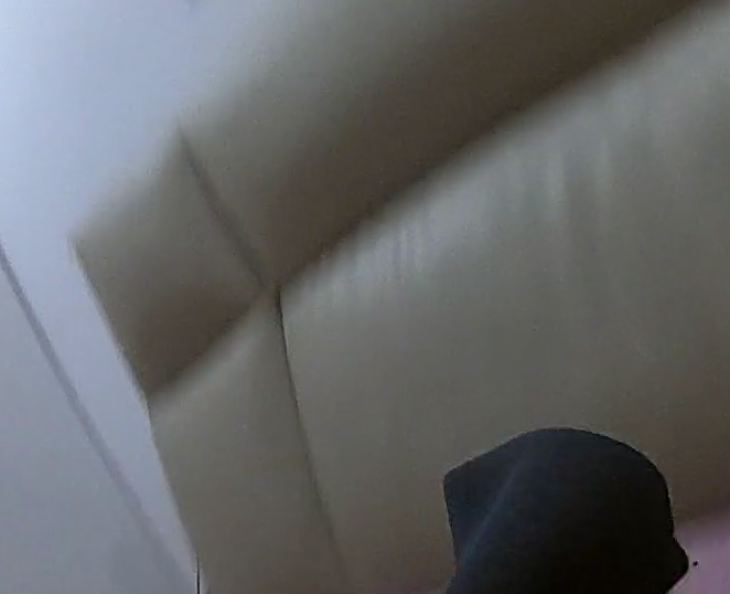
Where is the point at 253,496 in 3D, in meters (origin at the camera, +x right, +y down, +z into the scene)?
(-0.135, 0.231, 0.947)

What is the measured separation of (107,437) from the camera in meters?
1.524

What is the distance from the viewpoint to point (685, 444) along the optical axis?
1.978ft

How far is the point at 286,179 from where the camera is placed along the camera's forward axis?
2.794ft

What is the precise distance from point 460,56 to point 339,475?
17.51 inches

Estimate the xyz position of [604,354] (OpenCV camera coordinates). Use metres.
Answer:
(0.192, 0.043, 0.640)

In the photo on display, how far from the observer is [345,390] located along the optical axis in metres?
0.836

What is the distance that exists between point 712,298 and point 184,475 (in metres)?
0.710

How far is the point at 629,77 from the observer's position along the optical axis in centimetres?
62.9

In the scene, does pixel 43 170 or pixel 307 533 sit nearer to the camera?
pixel 307 533

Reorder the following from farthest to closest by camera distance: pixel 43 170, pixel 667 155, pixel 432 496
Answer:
pixel 43 170, pixel 432 496, pixel 667 155

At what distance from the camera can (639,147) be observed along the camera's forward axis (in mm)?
614

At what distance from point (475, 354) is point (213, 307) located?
36.4 centimetres

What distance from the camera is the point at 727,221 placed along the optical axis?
1.856 feet

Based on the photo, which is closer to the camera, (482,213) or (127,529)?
(482,213)

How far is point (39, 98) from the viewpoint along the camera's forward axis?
142.5 cm

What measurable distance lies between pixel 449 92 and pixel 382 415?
1.049ft

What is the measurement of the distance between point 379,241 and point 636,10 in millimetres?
328

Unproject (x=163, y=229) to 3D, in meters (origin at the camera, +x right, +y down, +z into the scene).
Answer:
(-0.237, -0.087, 0.955)

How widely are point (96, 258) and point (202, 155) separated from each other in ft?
0.762

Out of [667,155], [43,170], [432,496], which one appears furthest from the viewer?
[43,170]

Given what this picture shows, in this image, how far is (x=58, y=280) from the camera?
59.22 inches

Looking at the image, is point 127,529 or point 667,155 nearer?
point 667,155
